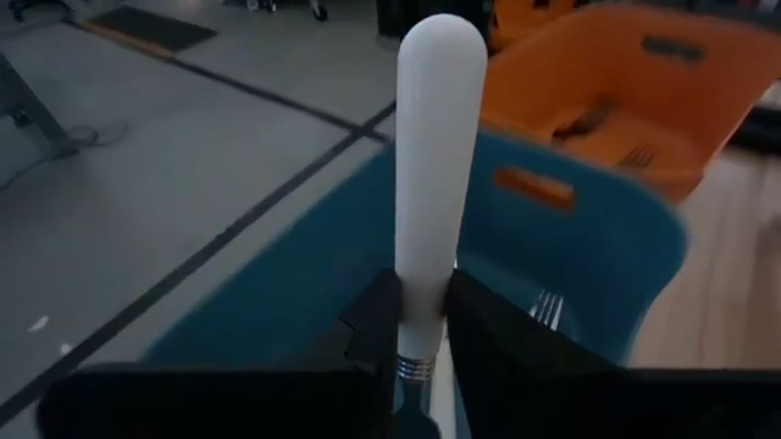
If the end effector travels 300 mm straight along where it's pointed, does it stop short of the blue bin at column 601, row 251? Write 1 for yes and 0 for no. 0
If the end effector travels 400 mm straight along where it's pointed, does it stop short of the silver fork at column 546, row 310? Write 1 for yes and 0 for no. 0
can u tell if the blue bin is left or right of gripper right
In this wrist-cam shot, is the silver fork at column 546, row 310 on the left or the right side of the fingers? right
Please tell me how far I should go up or down in the gripper's frame to center on the silver fork at column 546, row 310. Use mm. 109 mm down
